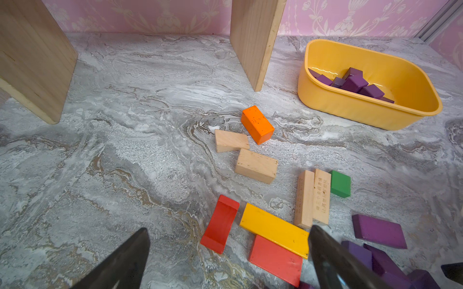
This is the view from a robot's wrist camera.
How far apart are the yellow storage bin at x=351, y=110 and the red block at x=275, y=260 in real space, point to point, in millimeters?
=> 286 millimeters
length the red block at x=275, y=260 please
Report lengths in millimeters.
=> 62 millimeters
